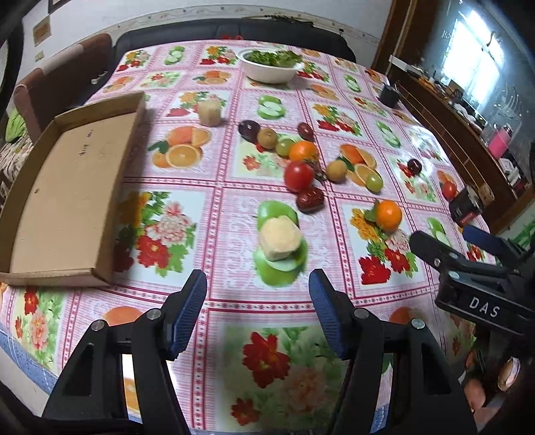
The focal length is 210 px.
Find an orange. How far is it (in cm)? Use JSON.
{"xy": [389, 216], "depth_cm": 18.3}
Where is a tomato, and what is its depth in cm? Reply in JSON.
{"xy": [300, 172], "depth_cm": 19.8}
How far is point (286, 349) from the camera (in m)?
0.131
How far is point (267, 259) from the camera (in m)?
0.171
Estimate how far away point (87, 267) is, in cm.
10.7
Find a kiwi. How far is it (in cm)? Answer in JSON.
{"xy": [268, 139], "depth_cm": 23.4}
